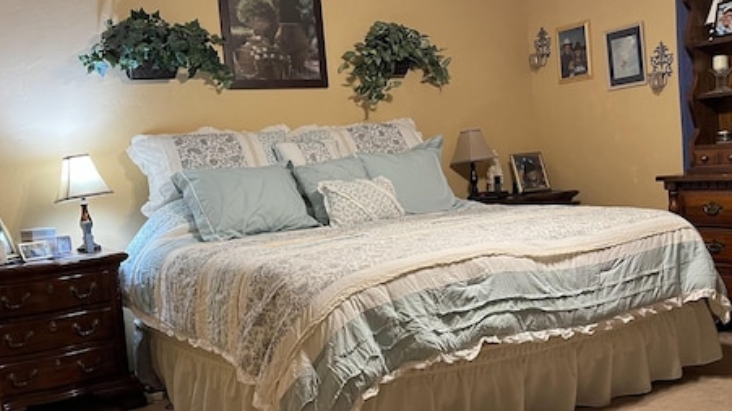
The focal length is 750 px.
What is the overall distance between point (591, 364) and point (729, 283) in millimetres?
1351

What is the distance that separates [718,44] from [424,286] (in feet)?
8.79

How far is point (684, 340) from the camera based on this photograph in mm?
3147

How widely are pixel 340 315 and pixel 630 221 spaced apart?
1448 mm

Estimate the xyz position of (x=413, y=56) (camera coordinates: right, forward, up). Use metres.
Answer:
(0.29, 4.65, 0.93)

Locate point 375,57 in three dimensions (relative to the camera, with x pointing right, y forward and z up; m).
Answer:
(0.06, 4.50, 0.89)

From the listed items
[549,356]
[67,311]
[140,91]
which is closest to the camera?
[549,356]

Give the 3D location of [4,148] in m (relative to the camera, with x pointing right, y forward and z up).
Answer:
(-1.74, 3.60, 0.27)

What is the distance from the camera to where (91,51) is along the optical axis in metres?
3.78

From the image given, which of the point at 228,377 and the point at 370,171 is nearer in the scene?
the point at 228,377

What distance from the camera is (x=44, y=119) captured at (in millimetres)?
3697

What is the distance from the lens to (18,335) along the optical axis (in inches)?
125

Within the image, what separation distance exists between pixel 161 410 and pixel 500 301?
5.66 ft

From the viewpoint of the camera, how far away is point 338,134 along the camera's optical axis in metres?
4.11

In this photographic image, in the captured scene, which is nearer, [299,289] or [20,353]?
[299,289]

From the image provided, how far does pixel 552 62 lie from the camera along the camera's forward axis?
16.9ft

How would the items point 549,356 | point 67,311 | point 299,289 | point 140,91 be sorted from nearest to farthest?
1. point 299,289
2. point 549,356
3. point 67,311
4. point 140,91

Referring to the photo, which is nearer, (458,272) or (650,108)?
(458,272)

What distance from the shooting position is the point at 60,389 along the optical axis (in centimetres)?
326

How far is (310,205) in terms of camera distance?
3.60 m

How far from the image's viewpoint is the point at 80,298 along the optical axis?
3321mm

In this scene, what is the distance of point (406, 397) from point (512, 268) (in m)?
0.56

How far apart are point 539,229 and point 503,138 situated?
2.46 metres
